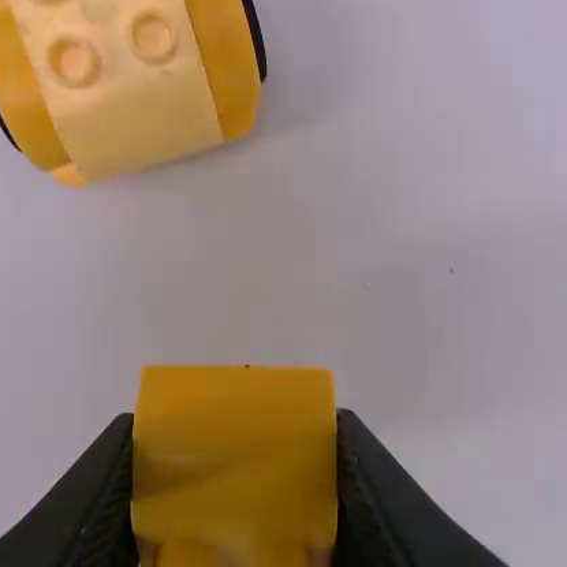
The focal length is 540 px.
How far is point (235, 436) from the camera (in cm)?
8.4
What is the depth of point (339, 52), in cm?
14.3
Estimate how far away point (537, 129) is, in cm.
15.1
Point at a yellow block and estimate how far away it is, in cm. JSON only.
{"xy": [235, 410], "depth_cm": 8.6}
